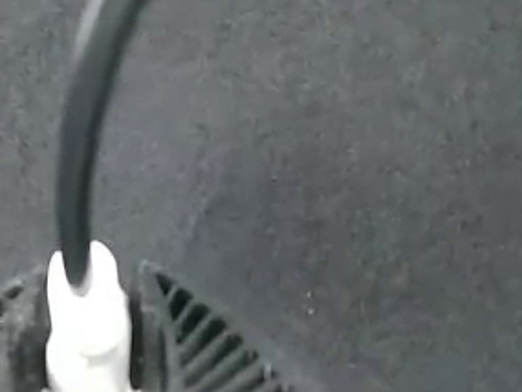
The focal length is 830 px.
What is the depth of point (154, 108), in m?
0.19
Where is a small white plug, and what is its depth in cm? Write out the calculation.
Location: (87, 372)
Opposite edges: (46, 348), (129, 348)
Size in the image = 129 - 46 = 83 px
Actual size ≈ 1.2 cm
Distance = focal length · actual size / size in the image = 830 · 1.2 / 83 = 12.0 cm
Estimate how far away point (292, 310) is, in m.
0.18
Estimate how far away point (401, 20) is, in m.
0.19
